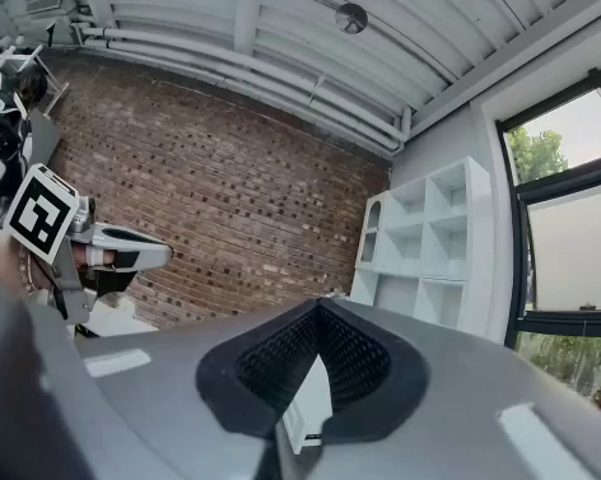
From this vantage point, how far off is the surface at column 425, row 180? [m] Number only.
1.02
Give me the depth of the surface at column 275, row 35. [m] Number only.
1.10
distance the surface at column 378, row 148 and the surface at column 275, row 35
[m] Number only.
1.48
